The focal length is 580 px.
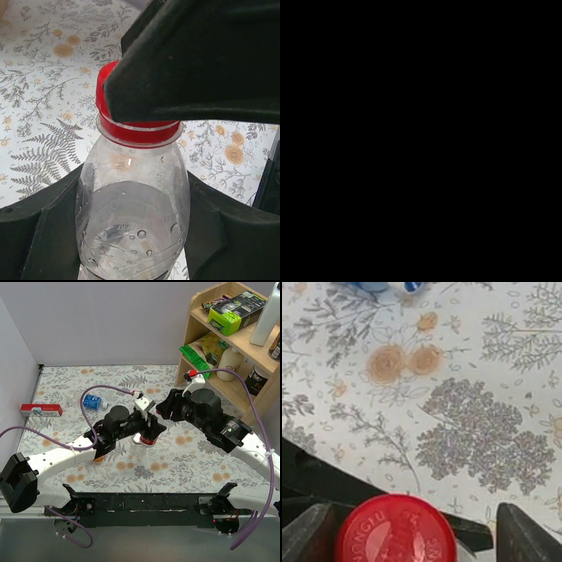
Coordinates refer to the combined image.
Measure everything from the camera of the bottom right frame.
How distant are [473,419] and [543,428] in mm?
60

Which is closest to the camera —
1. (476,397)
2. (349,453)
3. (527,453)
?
(527,453)

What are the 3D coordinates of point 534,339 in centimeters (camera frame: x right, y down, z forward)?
(9.4, -6.8, 48.1)

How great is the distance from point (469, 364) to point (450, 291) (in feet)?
0.261

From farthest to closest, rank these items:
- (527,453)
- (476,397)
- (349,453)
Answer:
(349,453) > (476,397) > (527,453)

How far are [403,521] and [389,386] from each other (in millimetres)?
393

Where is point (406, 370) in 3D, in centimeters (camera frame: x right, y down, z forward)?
(-1.4, -4.7, 52.8)

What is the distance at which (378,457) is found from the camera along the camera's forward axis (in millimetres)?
512

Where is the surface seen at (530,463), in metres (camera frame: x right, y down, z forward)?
(0.085, 0.033, 0.448)

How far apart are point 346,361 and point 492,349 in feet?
0.493

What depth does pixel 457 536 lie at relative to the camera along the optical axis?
21.4 centimetres

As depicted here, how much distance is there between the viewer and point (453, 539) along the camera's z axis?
0.141m

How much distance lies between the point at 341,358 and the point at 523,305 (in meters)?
0.185

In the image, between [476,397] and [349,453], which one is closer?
[476,397]

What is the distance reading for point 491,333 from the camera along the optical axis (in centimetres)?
50.1

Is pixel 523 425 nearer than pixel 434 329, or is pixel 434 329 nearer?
pixel 523 425

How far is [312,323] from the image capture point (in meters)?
0.599

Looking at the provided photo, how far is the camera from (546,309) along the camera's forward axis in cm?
48.6

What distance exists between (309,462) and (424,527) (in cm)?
6.9

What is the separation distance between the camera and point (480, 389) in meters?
0.488

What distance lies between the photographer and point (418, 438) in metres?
0.499

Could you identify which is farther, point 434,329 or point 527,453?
point 434,329

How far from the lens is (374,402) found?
0.532m
